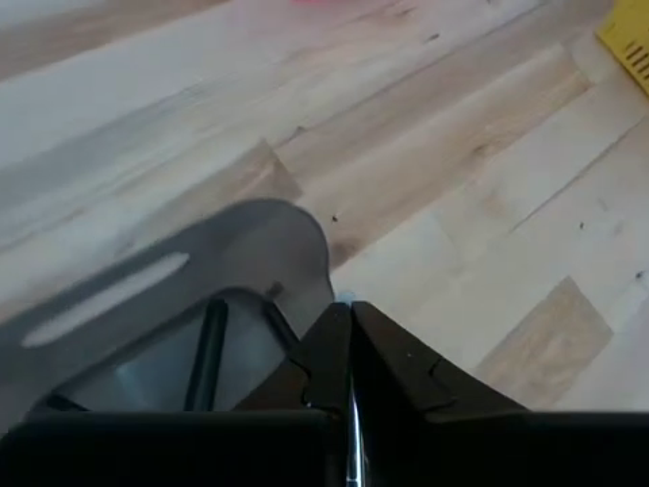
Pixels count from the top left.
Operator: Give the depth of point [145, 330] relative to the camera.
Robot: 20.0 centimetres
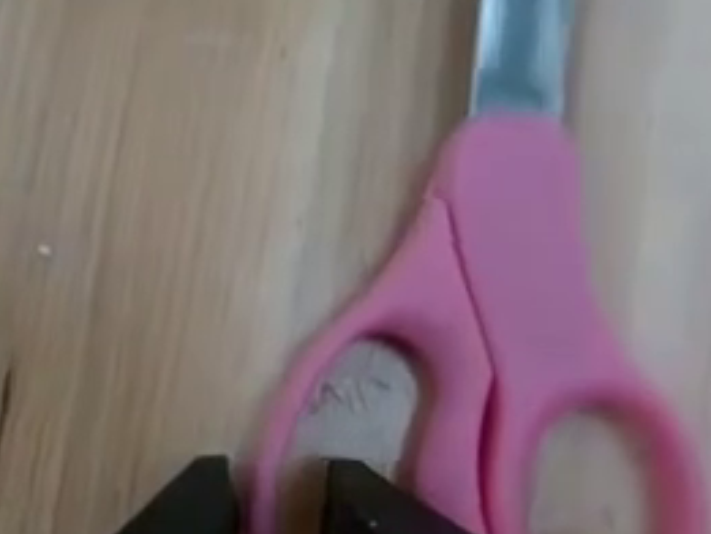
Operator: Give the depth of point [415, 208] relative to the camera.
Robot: 9.9 centimetres
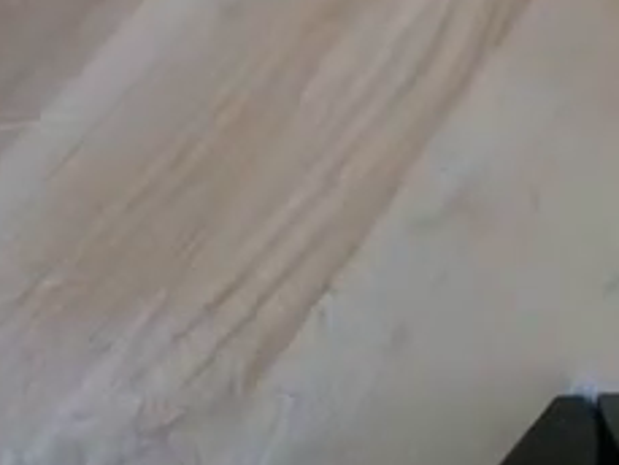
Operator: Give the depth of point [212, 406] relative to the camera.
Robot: 11.4 centimetres
